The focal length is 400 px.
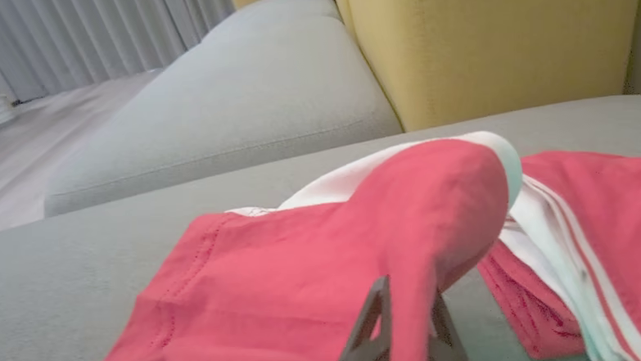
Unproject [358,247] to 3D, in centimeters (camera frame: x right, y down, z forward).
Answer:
(1.2, 2.1, 12.8)

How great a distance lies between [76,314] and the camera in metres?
0.273

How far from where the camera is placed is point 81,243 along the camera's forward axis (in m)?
0.368

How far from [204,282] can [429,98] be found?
46.1cm

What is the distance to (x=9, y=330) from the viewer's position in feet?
0.922

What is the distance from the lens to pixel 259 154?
2.037 ft

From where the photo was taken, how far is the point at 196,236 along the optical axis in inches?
7.40

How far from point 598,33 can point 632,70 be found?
8.8 cm

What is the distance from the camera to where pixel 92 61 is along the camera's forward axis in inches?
148.16

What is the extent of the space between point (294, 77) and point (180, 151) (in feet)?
0.830

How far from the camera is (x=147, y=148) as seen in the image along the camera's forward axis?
66.7cm

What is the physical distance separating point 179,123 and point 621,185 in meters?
0.641

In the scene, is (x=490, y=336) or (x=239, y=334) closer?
(x=239, y=334)

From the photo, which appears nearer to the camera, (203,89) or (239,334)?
(239,334)

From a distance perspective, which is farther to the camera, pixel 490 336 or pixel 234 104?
pixel 234 104

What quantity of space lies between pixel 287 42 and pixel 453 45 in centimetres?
66.5

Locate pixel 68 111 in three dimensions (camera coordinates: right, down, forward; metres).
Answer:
(-1.625, -0.424, 3.072)

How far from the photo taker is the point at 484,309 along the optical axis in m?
0.186

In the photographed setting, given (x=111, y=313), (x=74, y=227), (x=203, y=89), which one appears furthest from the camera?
(x=203, y=89)

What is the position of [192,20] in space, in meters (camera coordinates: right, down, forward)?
(-0.970, -1.225, 3.661)

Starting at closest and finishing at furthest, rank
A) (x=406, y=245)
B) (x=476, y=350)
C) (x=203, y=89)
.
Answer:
(x=406, y=245), (x=476, y=350), (x=203, y=89)

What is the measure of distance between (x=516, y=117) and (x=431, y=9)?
176 millimetres

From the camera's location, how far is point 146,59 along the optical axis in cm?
377.3
